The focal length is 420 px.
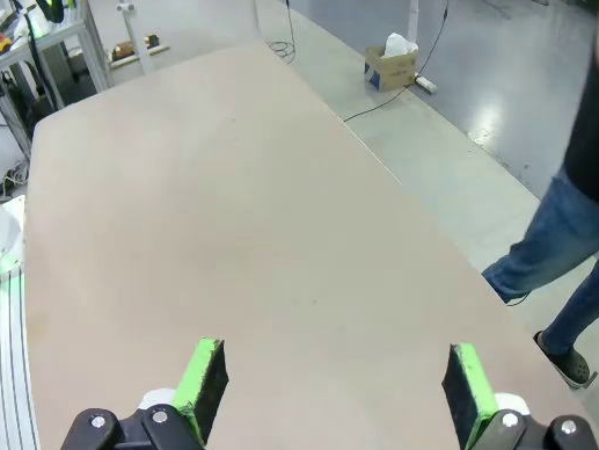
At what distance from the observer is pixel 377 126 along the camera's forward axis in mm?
2196

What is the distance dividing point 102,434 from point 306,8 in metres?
3.936

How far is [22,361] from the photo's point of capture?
2.033 feet

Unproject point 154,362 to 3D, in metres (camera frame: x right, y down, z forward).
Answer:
(-0.177, 0.167, 0.466)

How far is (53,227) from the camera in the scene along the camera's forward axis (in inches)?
24.79

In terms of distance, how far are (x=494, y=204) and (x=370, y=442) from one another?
1.667 meters

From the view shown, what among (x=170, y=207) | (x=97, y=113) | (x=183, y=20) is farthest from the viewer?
(x=183, y=20)

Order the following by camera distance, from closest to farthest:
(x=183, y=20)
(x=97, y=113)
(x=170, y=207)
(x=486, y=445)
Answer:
(x=486, y=445) → (x=170, y=207) → (x=97, y=113) → (x=183, y=20)

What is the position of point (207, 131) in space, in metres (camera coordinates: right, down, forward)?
(-0.171, -0.175, 0.750)

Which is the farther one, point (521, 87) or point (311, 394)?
point (521, 87)

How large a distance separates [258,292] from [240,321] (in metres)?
0.046

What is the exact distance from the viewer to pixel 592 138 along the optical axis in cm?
55.8

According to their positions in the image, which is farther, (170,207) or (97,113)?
(97,113)

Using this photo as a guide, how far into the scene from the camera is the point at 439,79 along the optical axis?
99.05 inches

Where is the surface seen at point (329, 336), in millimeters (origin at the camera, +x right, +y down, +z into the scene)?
(35, 131, 472)

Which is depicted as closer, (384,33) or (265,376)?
(265,376)

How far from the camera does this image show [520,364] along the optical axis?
0.419 meters

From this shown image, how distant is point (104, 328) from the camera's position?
0.500 metres

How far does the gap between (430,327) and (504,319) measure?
0.098 metres

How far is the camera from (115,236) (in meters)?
0.605

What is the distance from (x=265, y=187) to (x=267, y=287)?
7.09 inches

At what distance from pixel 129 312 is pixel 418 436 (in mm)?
391

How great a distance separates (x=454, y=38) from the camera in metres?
2.930
